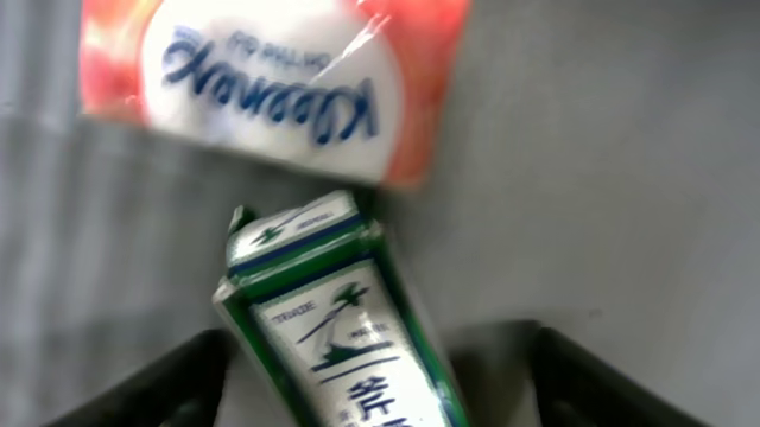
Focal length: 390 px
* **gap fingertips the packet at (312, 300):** 0.04 metres
